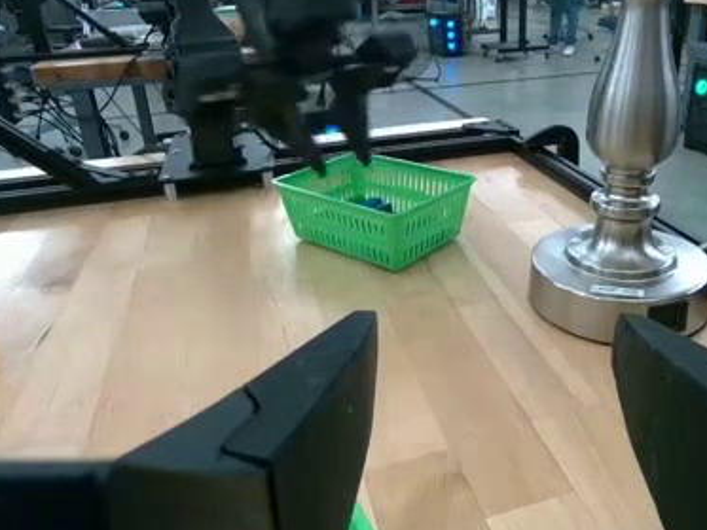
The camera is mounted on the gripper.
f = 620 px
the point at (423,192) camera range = 22.5 inches
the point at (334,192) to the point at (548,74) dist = 153.0 inches
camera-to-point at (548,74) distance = 158.7 inches
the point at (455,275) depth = 19.2 inches
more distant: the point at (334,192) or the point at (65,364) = The point at (334,192)
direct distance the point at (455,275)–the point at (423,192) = 4.5 inches
